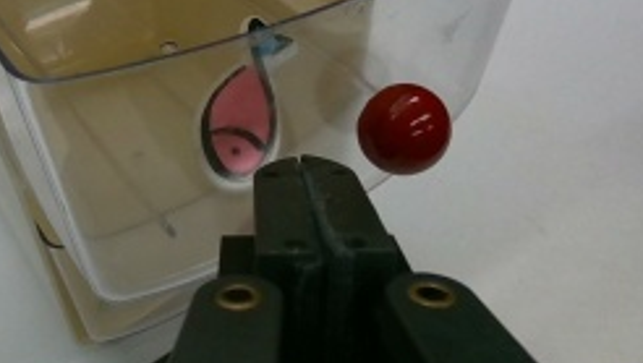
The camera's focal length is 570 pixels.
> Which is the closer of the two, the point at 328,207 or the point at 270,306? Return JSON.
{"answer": "point at 270,306"}
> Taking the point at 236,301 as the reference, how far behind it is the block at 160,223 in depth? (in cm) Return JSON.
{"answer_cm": null}
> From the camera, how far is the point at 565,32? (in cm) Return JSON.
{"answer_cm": 39.7}
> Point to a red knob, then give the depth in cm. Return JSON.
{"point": [403, 129], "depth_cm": 10.3}
